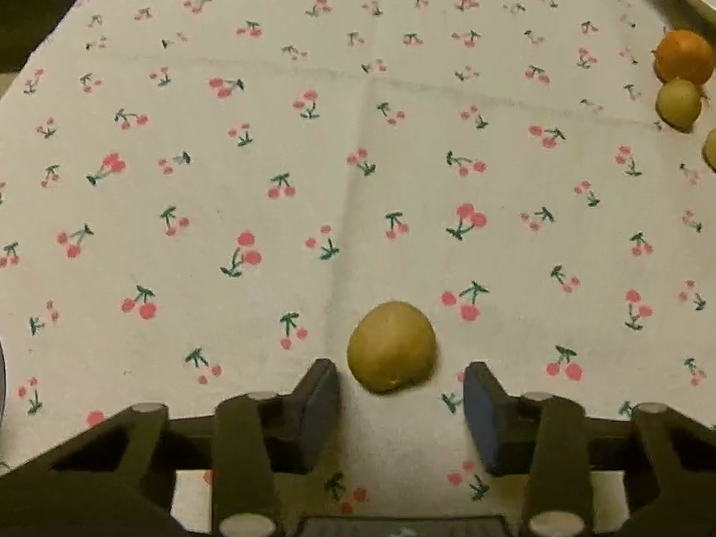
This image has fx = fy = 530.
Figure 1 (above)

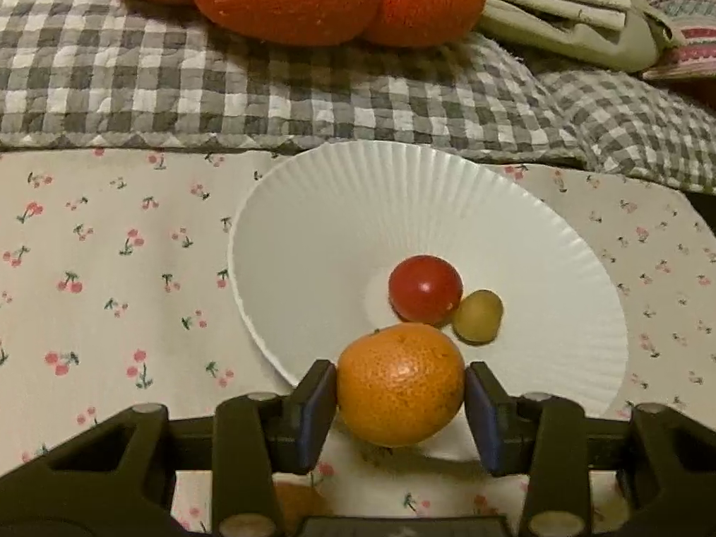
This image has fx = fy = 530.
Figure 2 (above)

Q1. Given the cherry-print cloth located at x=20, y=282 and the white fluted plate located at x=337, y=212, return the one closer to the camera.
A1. cherry-print cloth

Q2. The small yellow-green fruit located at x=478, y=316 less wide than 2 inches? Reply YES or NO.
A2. YES.

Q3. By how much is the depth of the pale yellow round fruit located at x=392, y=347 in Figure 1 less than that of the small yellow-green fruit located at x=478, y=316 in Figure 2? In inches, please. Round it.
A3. 4

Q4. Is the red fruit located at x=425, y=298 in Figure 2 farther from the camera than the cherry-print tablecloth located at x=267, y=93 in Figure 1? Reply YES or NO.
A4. YES.

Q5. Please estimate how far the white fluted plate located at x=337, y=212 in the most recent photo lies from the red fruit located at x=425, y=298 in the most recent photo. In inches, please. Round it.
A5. 3

